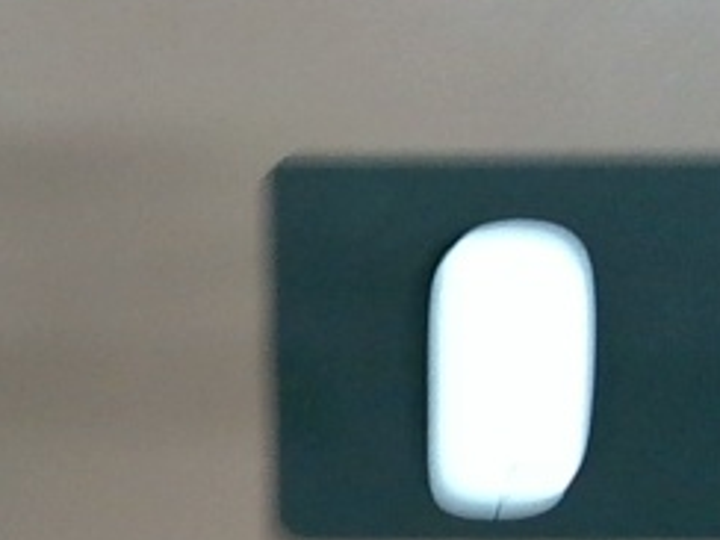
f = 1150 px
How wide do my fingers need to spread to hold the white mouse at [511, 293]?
roughly 0.064 m
